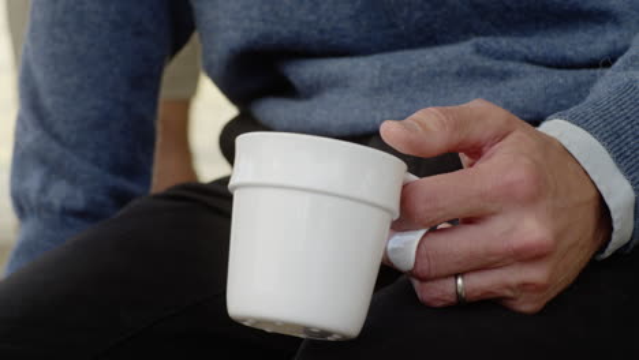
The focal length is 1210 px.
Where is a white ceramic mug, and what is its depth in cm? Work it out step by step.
Location: (309, 231)
Opposite edges: (290, 334), (325, 138)
Size in the image = √((325 - 290)² + (334 - 138)²) = 199 px
Real size ≈ 8.8 cm
Depth = focal length × real size / size in the image = 1210 × 8.8 / 199 = 53.5 cm
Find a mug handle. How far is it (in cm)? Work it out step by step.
Location: (404, 242)
Opposite edges: (400, 270), (411, 173)
Size in the image = √((411 - 400)² + (270 - 173)²) = 98 px
Real size ≈ 4.6 cm
Depth = focal length × real size / size in the image = 1210 × 4.6 / 98 = 56.8 cm
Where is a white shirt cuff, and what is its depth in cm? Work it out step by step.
Location: (600, 177)
Opposite edges: (560, 119), (631, 235)
Size in the image = √((631 - 560)² + (235 - 119)²) = 136 px
Real size ≈ 6.7 cm
Depth = focal length × real size / size in the image = 1210 × 6.7 / 136 = 59.6 cm
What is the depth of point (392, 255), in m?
0.58
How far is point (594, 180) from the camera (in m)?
0.60
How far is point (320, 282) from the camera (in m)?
0.54
